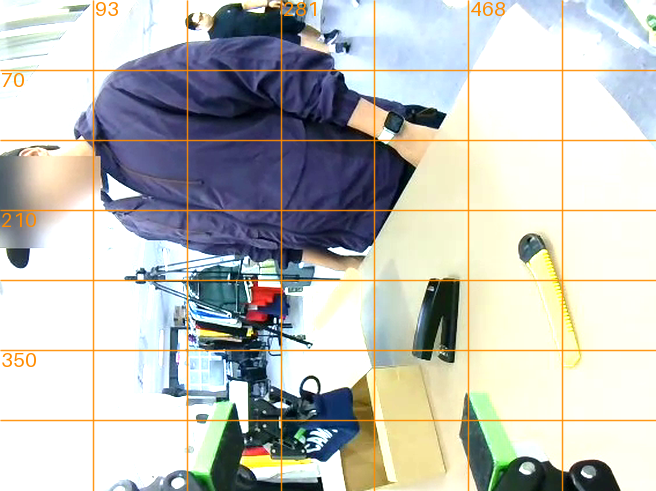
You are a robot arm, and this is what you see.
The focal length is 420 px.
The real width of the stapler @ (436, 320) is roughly 56 millimeters.
